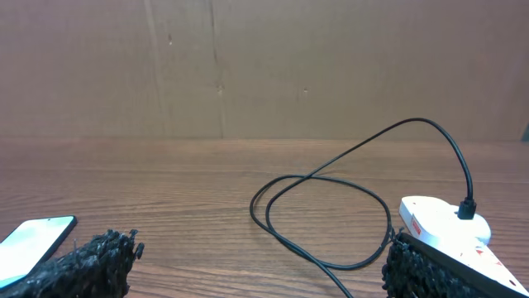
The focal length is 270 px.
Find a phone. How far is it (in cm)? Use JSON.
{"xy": [31, 242], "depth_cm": 33.3}
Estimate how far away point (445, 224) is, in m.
0.290
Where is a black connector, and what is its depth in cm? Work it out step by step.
Position in the image: (467, 206)
Opposite edges: (464, 219), (470, 199)
Span in the image = √((470 − 464)² + (219 − 199)²) = 21 px
Real span ≈ 2.3 cm
Distance from the camera = focal length × real span / span in the image = 270 × 2.3 / 21 = 29.6 cm
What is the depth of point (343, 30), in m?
0.510
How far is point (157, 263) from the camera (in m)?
0.316
